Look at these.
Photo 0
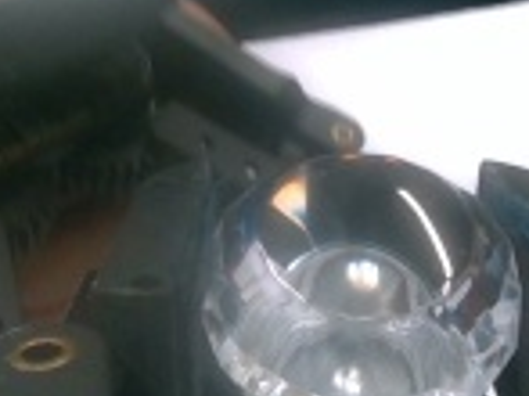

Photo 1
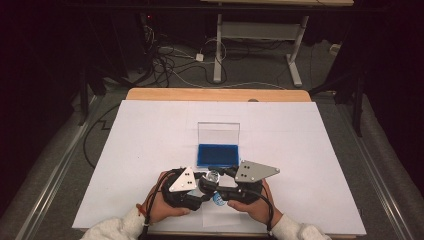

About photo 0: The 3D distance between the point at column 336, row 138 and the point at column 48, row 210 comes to 6.5 cm.
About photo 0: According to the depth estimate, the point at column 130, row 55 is 16.7 cm from the camera.
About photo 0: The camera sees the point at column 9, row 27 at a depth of 11.9 cm.
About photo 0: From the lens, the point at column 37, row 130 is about 15.7 cm away.
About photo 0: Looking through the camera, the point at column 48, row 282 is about 17.9 cm away.
